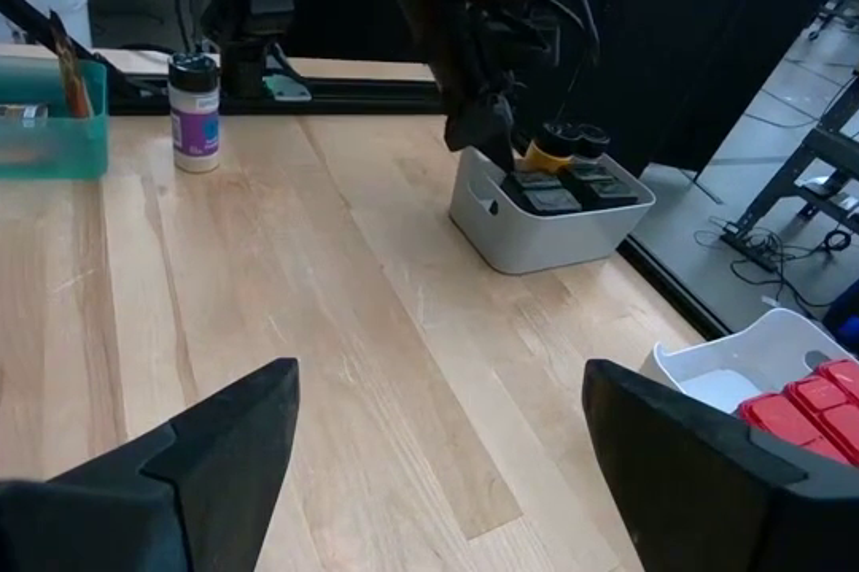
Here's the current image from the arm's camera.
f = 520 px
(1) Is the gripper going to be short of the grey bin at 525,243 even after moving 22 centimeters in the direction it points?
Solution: yep
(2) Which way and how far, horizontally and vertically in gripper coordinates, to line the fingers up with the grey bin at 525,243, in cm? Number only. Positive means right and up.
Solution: (+11.8, -8.1)
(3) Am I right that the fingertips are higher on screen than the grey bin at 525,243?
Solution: nope
